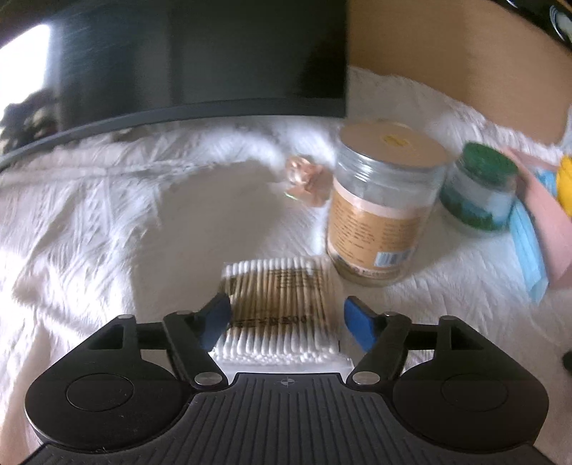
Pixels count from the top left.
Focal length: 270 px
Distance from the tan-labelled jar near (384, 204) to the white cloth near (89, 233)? 23.3 centimeters
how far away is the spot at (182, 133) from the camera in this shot 30.7 centimeters
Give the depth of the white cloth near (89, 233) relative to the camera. 18.9 centimeters
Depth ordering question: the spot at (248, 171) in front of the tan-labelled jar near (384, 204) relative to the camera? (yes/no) No
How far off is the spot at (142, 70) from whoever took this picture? 21.6 centimeters
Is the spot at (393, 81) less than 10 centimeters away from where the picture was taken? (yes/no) No
